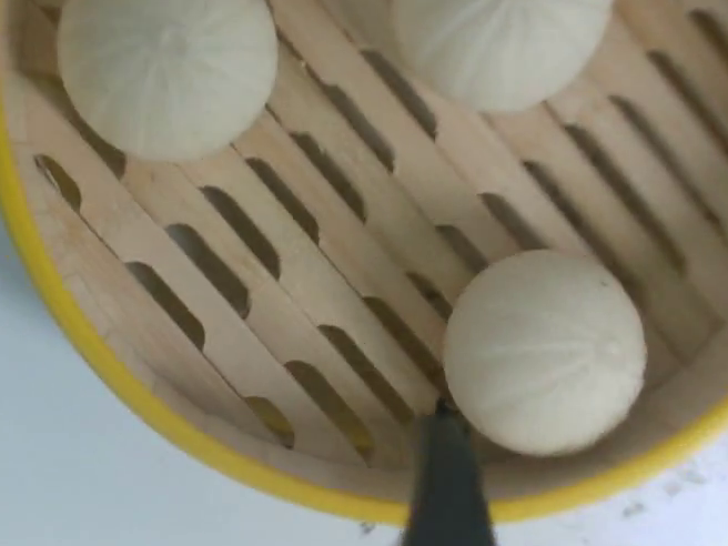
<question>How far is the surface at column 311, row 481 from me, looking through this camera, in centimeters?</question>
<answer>25.1 cm</answer>
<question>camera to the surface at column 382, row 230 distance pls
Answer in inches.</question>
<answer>10.4 in</answer>
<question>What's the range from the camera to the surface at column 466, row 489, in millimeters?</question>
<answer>99 mm</answer>
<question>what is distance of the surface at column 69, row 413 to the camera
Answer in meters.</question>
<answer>0.296 m</answer>
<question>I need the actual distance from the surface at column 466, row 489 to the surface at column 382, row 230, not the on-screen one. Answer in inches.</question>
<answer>6.6 in</answer>
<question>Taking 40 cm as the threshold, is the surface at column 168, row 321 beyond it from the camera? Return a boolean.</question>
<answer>False</answer>
